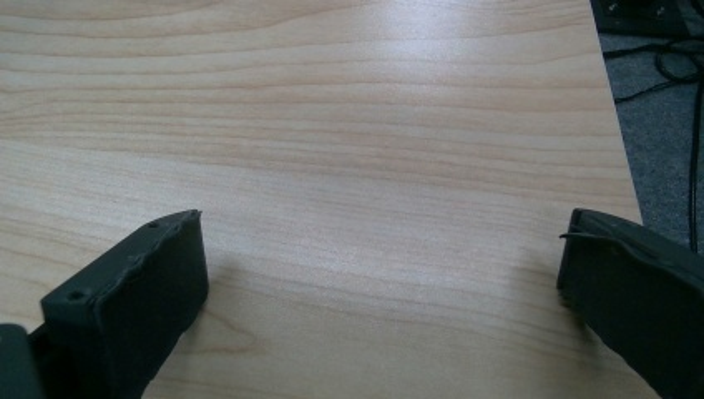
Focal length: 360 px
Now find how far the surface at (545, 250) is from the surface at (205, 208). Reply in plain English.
The estimated distance from the surface at (545, 250) to the surface at (205, 208) is 10.1 centimetres.
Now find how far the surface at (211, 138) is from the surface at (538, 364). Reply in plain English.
The estimated distance from the surface at (211, 138) to the surface at (538, 364) is 11.6 centimetres.
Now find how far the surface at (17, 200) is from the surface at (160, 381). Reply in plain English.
The estimated distance from the surface at (17, 200) to the surface at (160, 381) is 7.5 centimetres.
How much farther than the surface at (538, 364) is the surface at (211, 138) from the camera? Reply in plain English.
In this image, the surface at (211, 138) is behind the surface at (538, 364) by roughly 3.1 centimetres.
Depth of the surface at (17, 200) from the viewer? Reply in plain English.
In camera coordinates, the surface at (17, 200) has a depth of 11.1 centimetres.
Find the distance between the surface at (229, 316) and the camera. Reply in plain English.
Measured from the camera, the surface at (229, 316) is 9.5 centimetres away.
